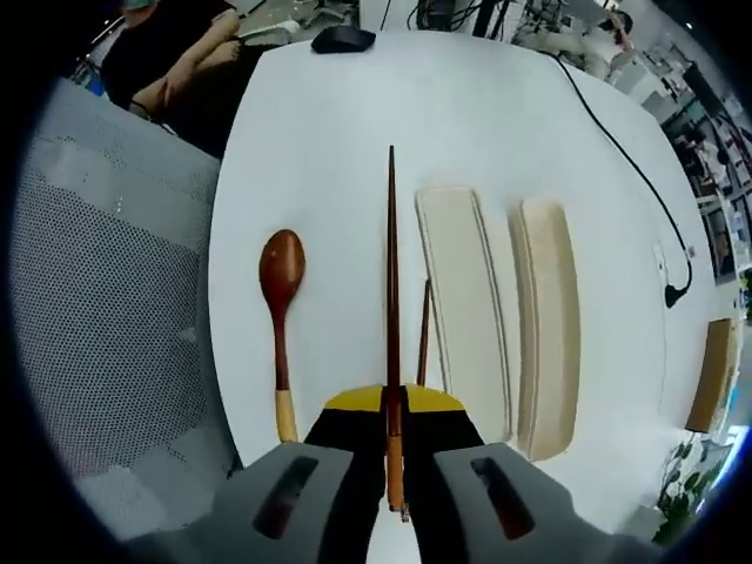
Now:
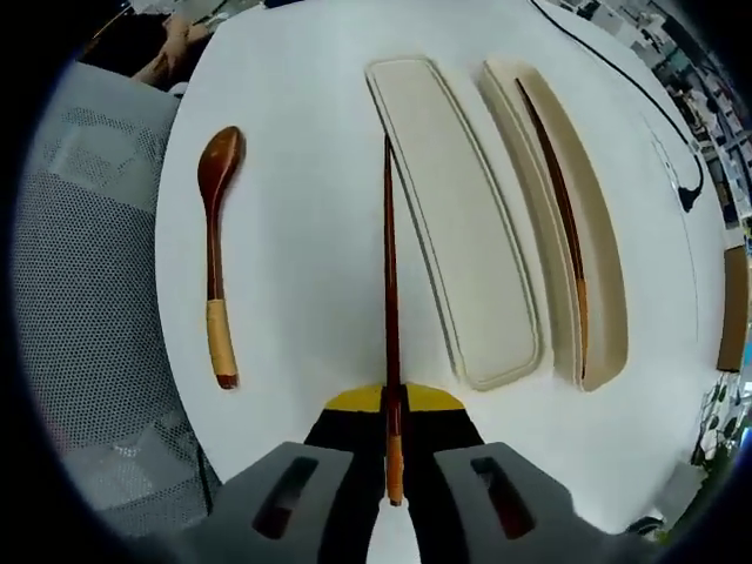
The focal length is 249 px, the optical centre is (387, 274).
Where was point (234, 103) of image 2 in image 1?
[287, 194]
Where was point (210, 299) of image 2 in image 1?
[279, 389]
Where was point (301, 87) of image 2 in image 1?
[355, 199]
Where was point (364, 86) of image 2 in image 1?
[413, 214]
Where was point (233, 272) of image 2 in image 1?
[299, 368]
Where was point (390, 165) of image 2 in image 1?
[428, 305]
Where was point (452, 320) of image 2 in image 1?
hidden
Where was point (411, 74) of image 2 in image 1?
[455, 204]
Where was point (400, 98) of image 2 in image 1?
[442, 235]
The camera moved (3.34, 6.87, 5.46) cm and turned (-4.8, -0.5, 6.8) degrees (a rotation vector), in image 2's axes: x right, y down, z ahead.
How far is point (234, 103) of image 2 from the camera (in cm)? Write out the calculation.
Match in image 1: (287, 194)
Lens distortion: too large to triangulate
Depth ~ 14.5 cm
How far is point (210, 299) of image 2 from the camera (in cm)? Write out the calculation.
Match in image 1: (279, 389)
Lens distortion: too large to triangulate
Depth ~ 12.2 cm
